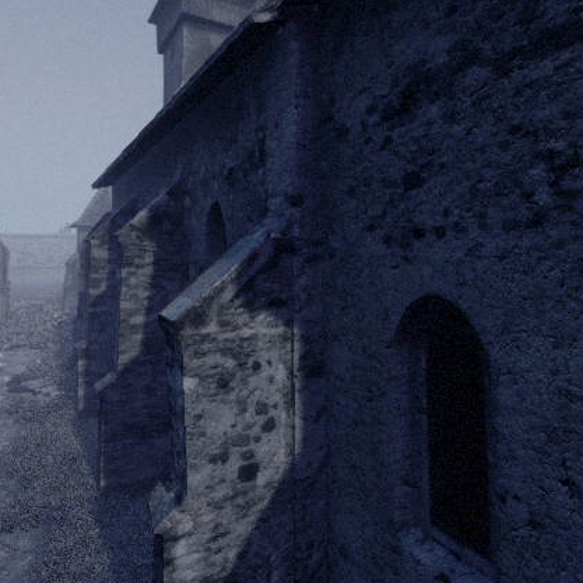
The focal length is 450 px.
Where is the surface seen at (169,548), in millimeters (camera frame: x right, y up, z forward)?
(-1135, -2346, 4404)

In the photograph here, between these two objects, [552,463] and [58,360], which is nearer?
[552,463]

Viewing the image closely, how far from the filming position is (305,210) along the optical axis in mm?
4807

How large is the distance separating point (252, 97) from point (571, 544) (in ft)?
17.0

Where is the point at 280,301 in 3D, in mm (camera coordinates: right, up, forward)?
(-126, -79, 4797)

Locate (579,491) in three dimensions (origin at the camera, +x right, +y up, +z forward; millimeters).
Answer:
(1660, -1133, 2797)

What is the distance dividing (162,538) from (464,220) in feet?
12.9

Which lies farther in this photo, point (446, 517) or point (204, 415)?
point (204, 415)

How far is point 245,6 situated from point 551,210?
18.6 m

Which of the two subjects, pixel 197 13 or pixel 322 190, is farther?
pixel 197 13

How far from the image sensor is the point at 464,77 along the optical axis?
3171mm

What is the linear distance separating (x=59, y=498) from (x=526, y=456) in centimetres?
797

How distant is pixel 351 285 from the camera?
4.52 metres

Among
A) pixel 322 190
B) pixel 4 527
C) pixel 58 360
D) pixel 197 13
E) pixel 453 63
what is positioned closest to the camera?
pixel 453 63

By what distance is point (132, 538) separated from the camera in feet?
23.5

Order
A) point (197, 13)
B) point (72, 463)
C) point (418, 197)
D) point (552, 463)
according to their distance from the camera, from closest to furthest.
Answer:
point (552, 463) → point (418, 197) → point (72, 463) → point (197, 13)

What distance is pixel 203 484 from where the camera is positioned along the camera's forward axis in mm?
4515

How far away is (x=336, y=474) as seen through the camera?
196 inches

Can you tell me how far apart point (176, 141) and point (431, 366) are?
266 inches

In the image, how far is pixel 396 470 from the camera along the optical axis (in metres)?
4.19

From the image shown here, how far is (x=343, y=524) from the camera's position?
493 centimetres

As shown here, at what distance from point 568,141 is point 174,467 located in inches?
178

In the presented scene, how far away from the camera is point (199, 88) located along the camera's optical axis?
641cm
